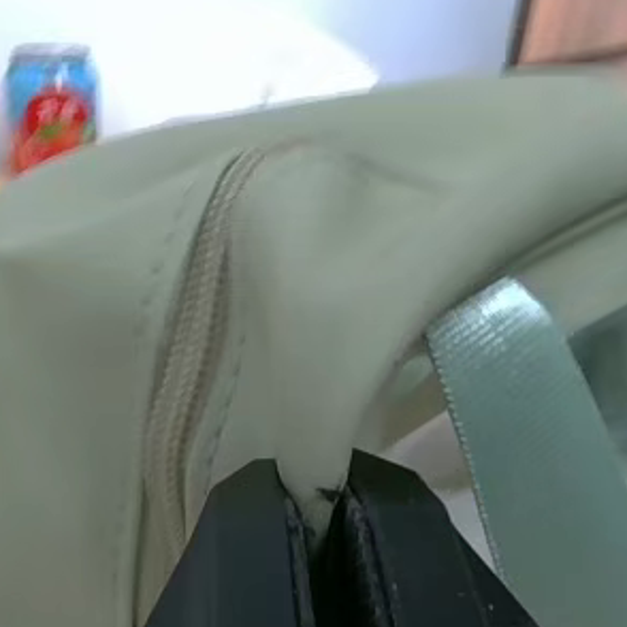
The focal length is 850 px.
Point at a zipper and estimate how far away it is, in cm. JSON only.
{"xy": [193, 352], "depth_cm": 10.4}
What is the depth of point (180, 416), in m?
0.11
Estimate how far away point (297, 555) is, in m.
0.07
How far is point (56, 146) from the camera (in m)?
0.56
